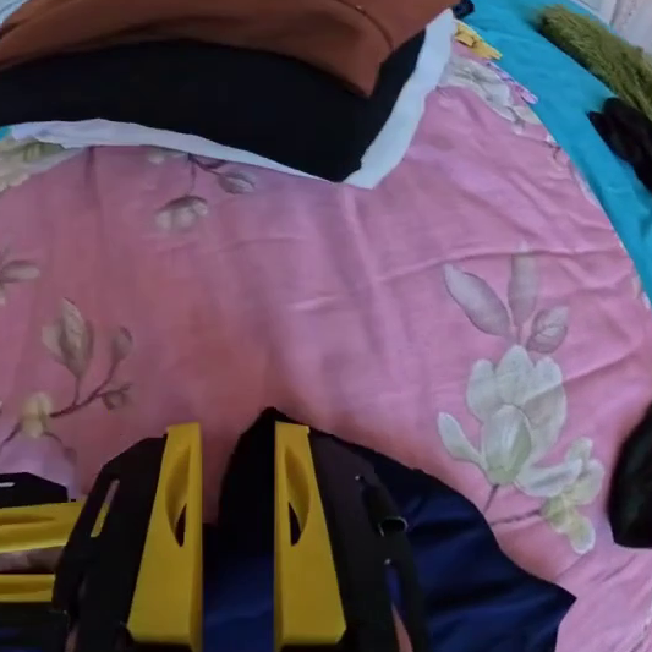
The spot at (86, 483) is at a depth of 5.8in.
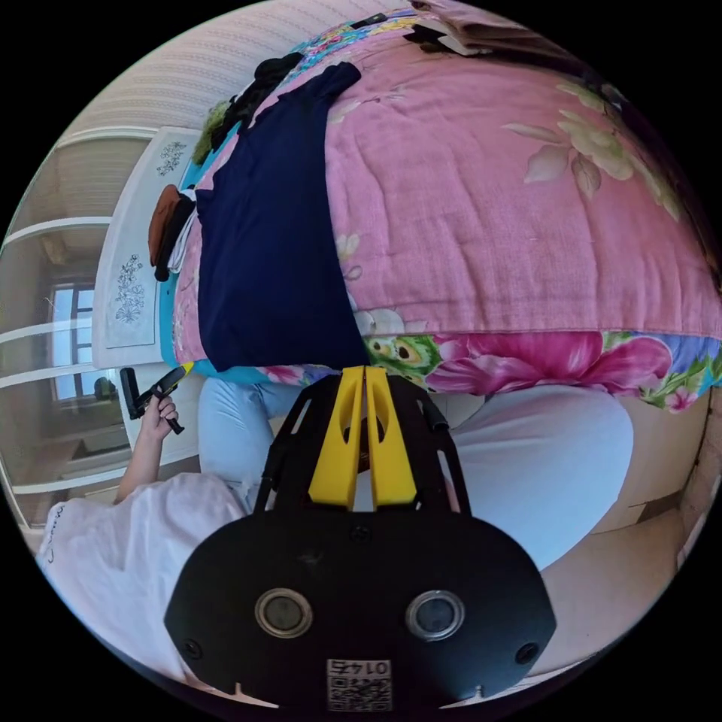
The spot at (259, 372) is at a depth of 15.2in.
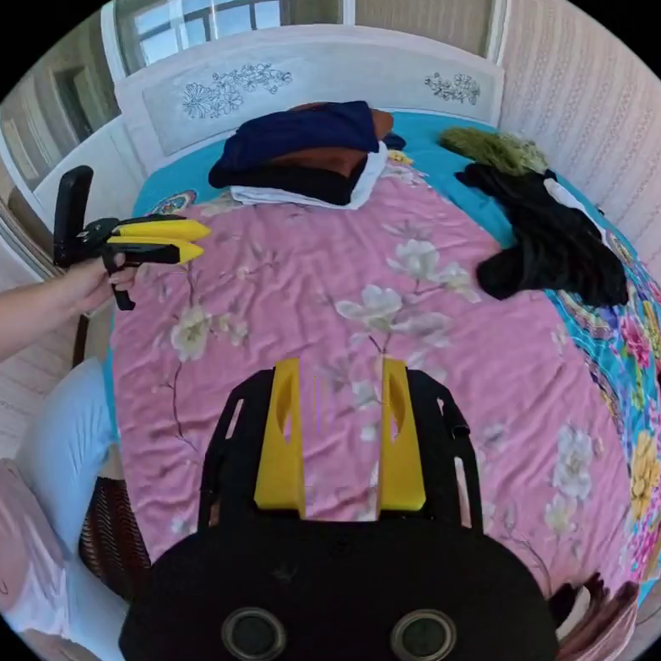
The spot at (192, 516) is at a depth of 8.2in.
